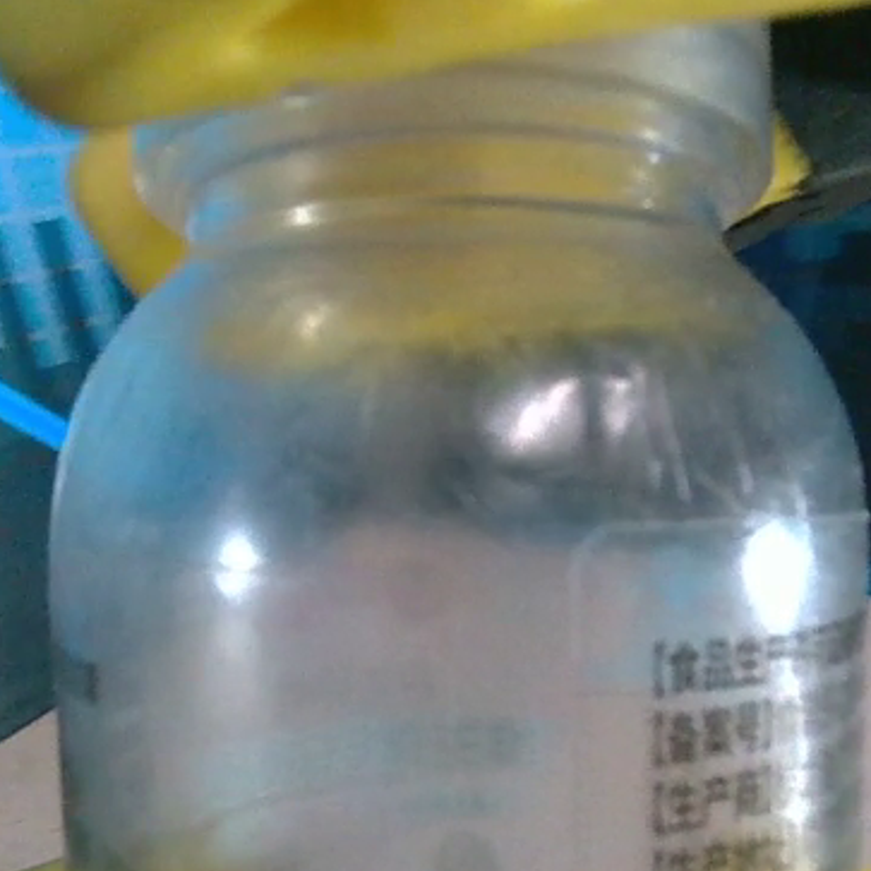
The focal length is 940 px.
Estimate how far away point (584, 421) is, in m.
0.049
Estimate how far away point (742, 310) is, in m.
0.056
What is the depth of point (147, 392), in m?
0.054
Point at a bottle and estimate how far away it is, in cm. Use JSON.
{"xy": [461, 524], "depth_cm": 4.8}
